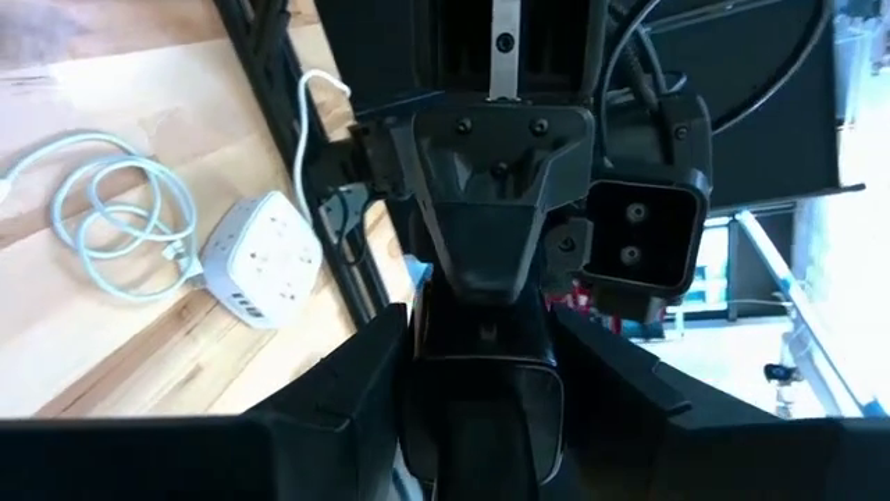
### Is the white power strip at column 260, row 258 more than 70 mm wide, edge to edge? Answer yes or no.
Yes.

### Which one is less deep in the scene, the black frame rail or the white power strip at column 260, row 258?
The white power strip.

